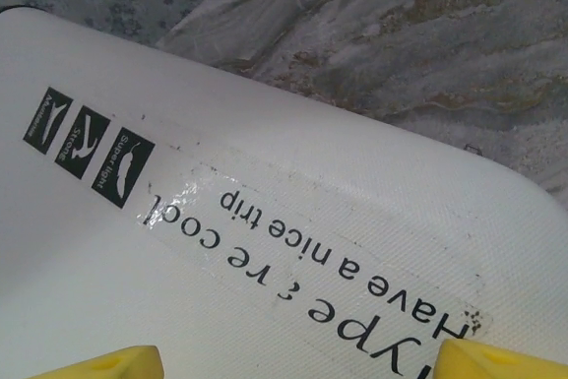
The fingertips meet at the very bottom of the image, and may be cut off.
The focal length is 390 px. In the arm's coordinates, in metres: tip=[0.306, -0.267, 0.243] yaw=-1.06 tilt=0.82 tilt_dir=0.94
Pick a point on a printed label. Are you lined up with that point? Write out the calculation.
Printed label: pixel (55, 104)
Spot straight below the gripper: (340, 357)
Error right in the image ≈ -0.142 m
Error up in the image ≈ 0.119 m
Image right, in the arm's axes = (cos(yaw), sin(yaw)) = (cos(-1.06), sin(-1.06)) = (0.489, -0.872)
Image up, in the arm's axes = (-sin(yaw), cos(yaw)) = (0.872, 0.489)
Move = error right · image right + error up · image up = -0.142 · (0.489, -0.872) + 0.119 · (0.872, 0.489) = (0.034, 0.182) m
Target = tip + move = (0.306, -0.267) + (0.034, 0.182) = (0.340, -0.085) m
Distance to move = √(0.034² + 0.182²) = 0.185 m
Lined up (within 0.02 m)? 0.185 ≥ 0.02, so no
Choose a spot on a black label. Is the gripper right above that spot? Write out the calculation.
Black label: pixel (127, 157)
Spot straight below the gripper: (340, 357)
Error right in the image ≈ -0.095 m
Error up in the image ≈ 0.083 m
Image right, in the arm's axes = (cos(yaw), sin(yaw)) = (cos(-1.06), sin(-1.06)) = (0.489, -0.872)
Image up, in the arm's axes = (-sin(yaw), cos(yaw)) = (0.872, 0.489)
Move = error right · image right + error up · image up = -0.095 · (0.489, -0.872) + 0.083 · (0.872, 0.489) = (0.026, 0.123) m
Target = tip + move = (0.306, -0.267) + (0.026, 0.123) = (0.332, -0.144) m
Distance to move = √(0.026² + 0.123²) = 0.126 m
Lined up (within 0.02 m)? 0.126 ≥ 0.02, so no
